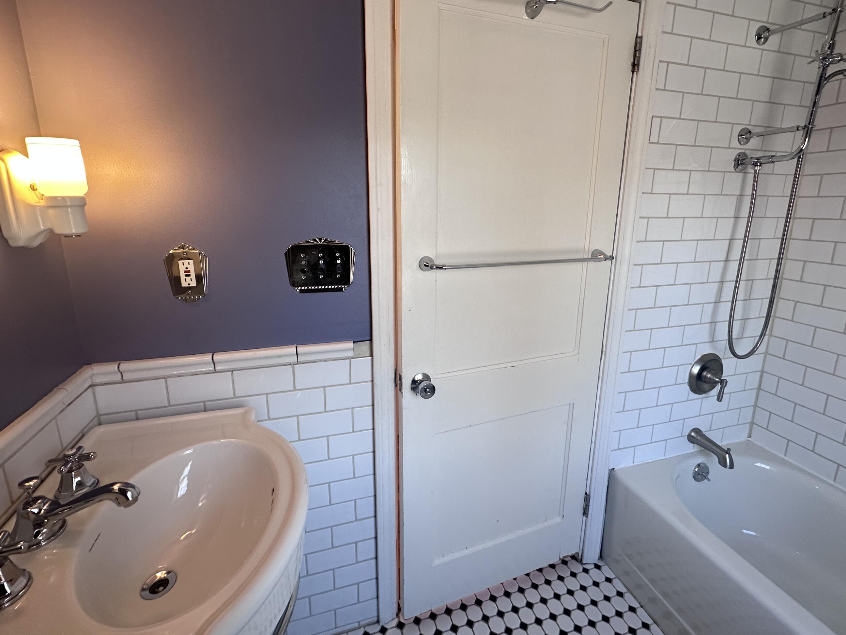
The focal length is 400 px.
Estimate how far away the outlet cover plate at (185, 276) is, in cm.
97.8
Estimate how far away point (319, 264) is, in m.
1.061
